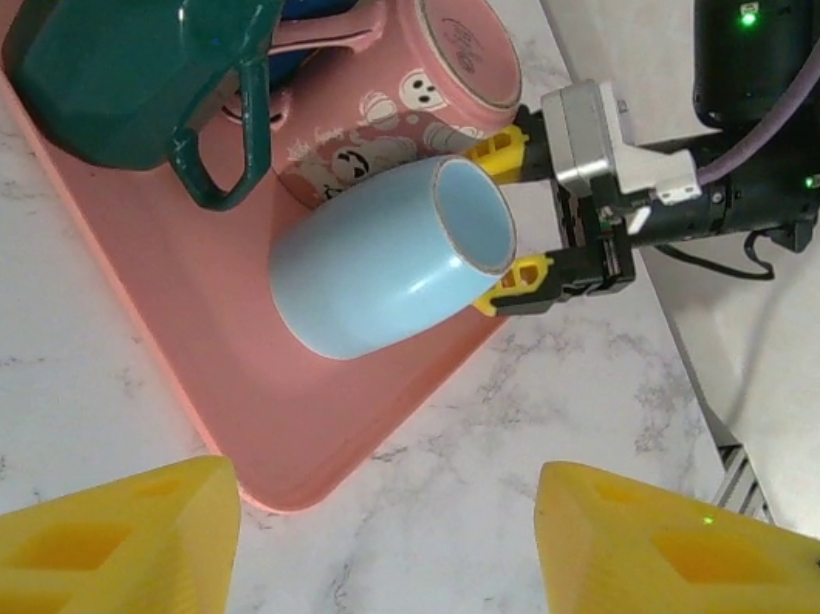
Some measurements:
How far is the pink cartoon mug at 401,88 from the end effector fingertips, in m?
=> Around 0.210 m
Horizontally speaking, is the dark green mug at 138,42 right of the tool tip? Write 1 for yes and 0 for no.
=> 0
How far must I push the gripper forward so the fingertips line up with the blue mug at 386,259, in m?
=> Around 0.173 m
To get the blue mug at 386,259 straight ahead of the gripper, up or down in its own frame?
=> Down
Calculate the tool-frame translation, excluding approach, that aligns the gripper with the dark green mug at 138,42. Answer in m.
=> 0.088 m to the left, then 0.048 m up
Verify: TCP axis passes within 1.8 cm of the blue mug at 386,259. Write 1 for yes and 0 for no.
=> 0
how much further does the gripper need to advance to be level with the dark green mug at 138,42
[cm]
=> Around 15.5 cm
